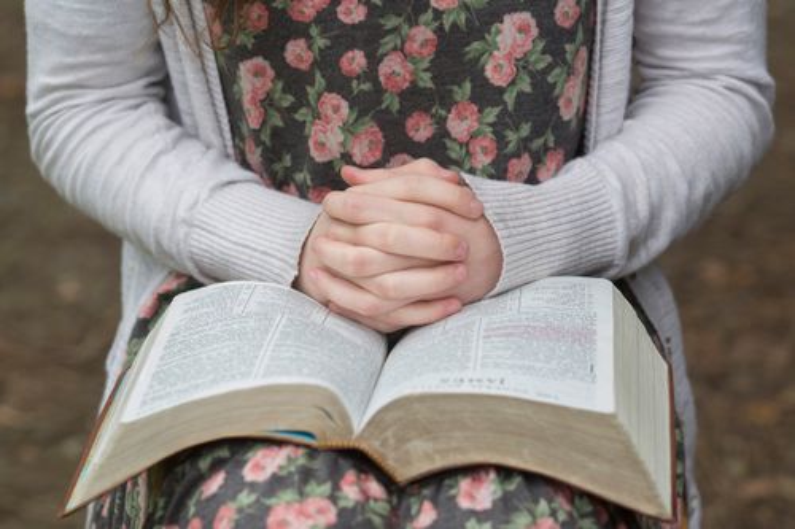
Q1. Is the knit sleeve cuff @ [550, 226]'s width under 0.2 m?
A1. Yes.

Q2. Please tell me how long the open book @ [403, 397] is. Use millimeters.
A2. 297

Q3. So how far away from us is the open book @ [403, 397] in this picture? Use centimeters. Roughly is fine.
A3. 107

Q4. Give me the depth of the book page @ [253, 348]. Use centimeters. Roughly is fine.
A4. 112

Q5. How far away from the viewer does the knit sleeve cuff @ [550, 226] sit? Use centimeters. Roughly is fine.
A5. 122

